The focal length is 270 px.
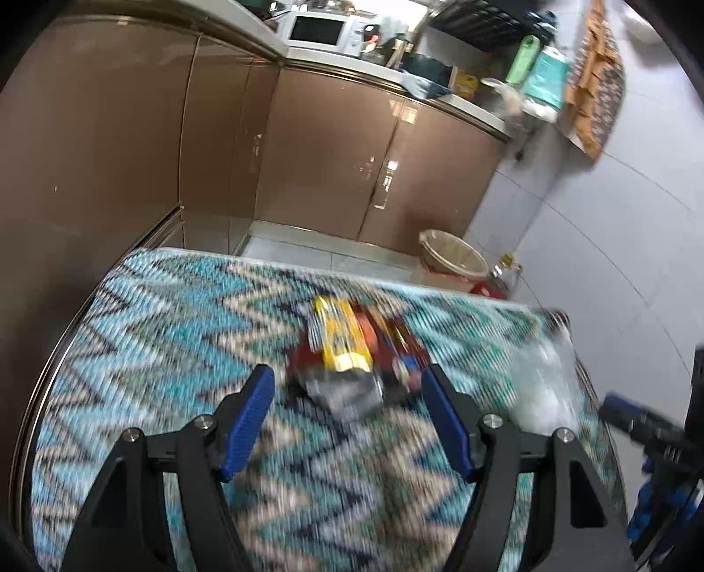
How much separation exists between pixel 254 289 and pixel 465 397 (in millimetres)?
189

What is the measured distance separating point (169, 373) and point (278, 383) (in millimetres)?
78

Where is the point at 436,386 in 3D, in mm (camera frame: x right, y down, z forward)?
(34, 35, 98)

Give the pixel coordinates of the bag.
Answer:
[545,378]

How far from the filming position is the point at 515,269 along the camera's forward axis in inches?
35.49

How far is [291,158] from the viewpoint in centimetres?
89.5

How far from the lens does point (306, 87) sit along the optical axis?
28.13 inches

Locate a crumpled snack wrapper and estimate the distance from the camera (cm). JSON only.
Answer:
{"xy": [352, 360], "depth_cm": 15.3}

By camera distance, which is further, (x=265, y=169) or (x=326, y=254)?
(x=326, y=254)

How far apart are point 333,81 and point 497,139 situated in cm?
66.3

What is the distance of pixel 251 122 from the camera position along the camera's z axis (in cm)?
62.7

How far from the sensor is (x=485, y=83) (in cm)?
71.3

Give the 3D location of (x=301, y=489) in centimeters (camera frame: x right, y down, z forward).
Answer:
(-2.7, 11.1, 12.5)

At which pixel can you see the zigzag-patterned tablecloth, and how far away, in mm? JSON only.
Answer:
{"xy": [154, 334], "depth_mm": 161}

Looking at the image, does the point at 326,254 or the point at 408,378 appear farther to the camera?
the point at 326,254

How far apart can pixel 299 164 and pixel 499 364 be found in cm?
93.7

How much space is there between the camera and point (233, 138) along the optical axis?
54.7 cm

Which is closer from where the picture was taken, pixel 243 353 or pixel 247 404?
pixel 247 404

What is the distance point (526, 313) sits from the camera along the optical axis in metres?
0.33

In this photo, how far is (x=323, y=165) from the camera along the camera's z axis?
919mm
